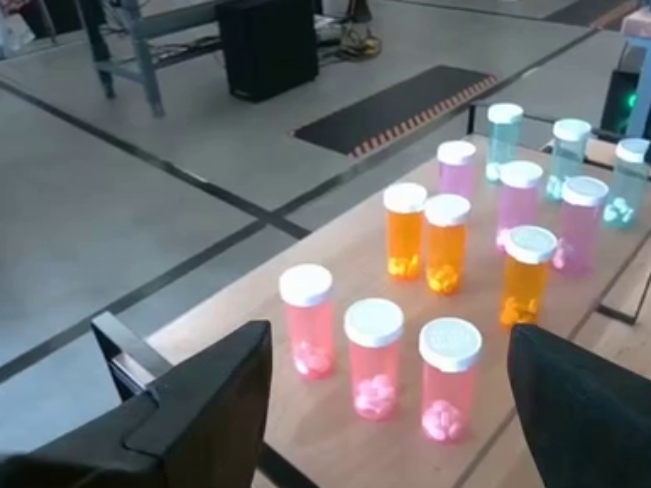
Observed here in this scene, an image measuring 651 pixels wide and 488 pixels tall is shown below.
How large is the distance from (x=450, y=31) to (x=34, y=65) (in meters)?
3.20

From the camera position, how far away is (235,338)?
0.317ft

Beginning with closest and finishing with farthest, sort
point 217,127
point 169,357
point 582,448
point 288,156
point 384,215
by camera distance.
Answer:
point 582,448, point 169,357, point 384,215, point 288,156, point 217,127

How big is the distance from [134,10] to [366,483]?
3.05m

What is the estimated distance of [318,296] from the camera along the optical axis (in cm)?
26.5

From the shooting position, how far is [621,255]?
1.199 ft

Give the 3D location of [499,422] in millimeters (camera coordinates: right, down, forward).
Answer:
(86, 88, 264)

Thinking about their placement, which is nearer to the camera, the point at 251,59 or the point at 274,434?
the point at 274,434

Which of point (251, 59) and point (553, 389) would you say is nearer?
point (553, 389)

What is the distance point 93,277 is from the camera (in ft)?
6.62

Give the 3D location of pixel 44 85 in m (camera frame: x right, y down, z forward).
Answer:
(-1.896, -1.075, 3.800)

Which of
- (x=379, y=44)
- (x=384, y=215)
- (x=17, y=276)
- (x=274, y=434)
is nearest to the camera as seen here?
(x=274, y=434)

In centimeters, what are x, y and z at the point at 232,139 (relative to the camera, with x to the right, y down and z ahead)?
(-48.8, -55.3, 293.5)

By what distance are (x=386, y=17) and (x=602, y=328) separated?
185.74 inches

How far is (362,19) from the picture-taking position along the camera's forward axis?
4423 millimetres

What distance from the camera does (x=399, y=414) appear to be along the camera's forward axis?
27.2 centimetres

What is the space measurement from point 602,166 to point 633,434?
467mm

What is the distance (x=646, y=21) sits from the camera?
144.2cm

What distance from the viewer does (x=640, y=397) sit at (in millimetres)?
72

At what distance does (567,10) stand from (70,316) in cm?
469.2

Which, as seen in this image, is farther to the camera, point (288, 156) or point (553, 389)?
point (288, 156)

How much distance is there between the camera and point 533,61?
3677 mm

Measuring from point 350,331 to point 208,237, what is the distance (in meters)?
2.00
